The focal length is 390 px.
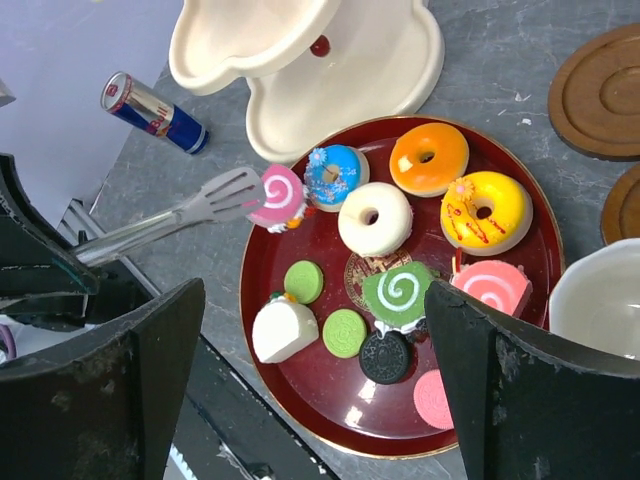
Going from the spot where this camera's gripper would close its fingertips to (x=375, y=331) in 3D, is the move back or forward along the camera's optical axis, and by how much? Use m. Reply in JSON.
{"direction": "forward", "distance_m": 0.194}

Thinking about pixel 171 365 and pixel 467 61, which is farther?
pixel 467 61

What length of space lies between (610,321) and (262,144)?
387 millimetres

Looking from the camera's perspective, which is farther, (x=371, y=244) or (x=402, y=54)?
(x=402, y=54)

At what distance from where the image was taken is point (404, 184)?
341mm

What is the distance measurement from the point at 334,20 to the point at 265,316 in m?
0.37

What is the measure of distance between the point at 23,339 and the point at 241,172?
60.8cm

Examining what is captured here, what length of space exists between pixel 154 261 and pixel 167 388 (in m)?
0.48

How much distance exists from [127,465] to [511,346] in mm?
92

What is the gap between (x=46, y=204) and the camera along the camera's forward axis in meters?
0.70

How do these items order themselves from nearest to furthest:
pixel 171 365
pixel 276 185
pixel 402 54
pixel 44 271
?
1. pixel 171 365
2. pixel 44 271
3. pixel 276 185
4. pixel 402 54

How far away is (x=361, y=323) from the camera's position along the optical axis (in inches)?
13.99

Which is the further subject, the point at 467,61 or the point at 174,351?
the point at 467,61

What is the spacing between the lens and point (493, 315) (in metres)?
0.10

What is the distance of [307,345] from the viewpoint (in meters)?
0.39

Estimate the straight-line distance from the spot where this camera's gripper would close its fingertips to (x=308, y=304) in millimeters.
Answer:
254

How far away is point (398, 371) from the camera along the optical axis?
32.2 centimetres

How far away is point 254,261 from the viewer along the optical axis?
0.44 metres

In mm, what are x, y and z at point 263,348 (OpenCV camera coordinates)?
(-52, 102, 373)

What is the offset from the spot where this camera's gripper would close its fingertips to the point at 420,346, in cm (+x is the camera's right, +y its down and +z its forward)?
(8.9, 7.1, 18.1)

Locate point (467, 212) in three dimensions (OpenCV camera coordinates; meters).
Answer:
(0.118, -0.023, 0.309)

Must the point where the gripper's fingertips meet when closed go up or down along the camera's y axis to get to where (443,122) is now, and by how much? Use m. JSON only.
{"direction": "up", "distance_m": 0.123}

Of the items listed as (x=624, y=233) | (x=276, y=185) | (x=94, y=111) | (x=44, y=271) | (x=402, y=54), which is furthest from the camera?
(x=94, y=111)

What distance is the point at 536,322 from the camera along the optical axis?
0.28 metres

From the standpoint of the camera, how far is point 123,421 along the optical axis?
0.290ft

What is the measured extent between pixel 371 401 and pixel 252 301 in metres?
0.16

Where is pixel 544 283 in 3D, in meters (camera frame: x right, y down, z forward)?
(0.170, 0.032, 0.292)
